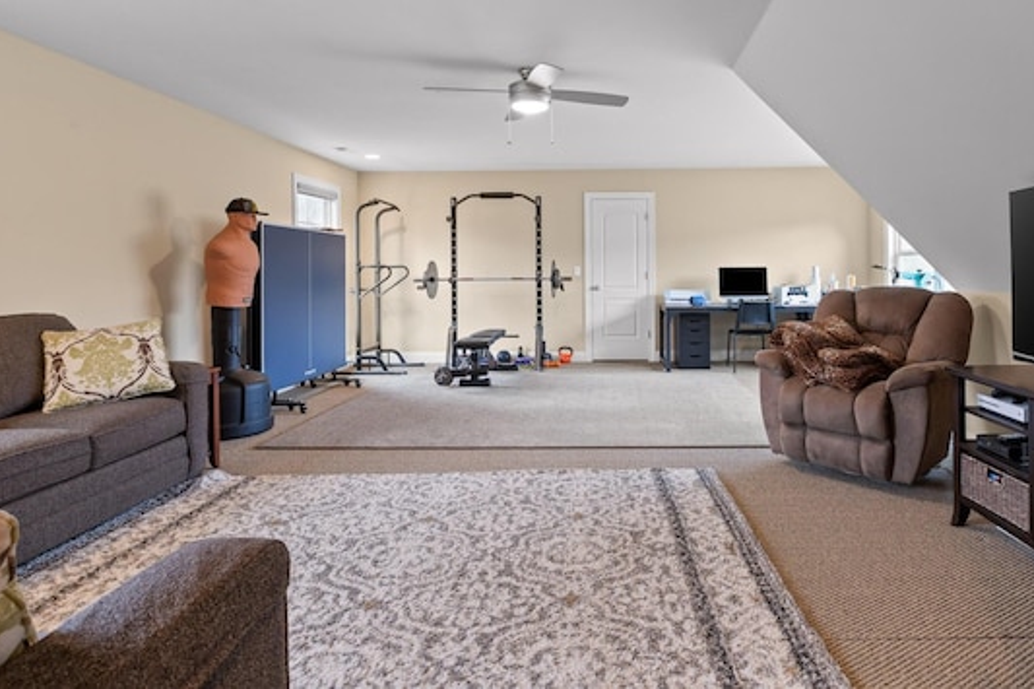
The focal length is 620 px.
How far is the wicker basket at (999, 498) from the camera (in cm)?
247.5
